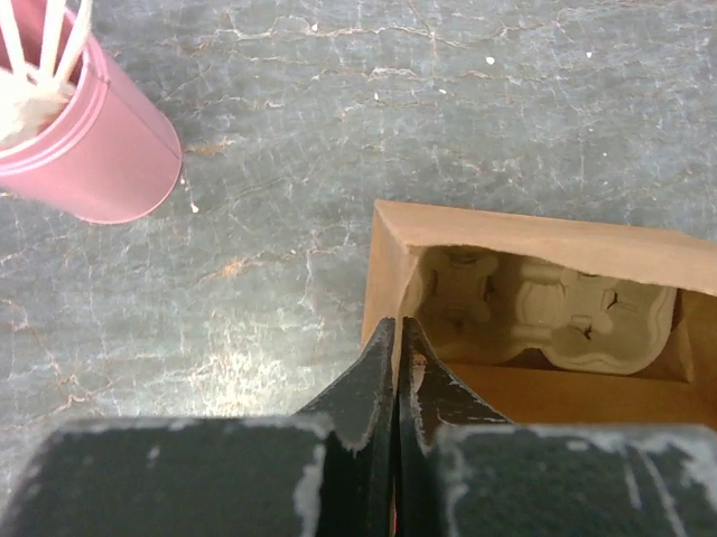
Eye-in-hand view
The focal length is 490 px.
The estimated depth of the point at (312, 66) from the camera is 420 mm.
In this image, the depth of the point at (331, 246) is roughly 407 mm.
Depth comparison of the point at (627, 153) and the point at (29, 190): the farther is the point at (627, 153).
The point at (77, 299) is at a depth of 393 mm.
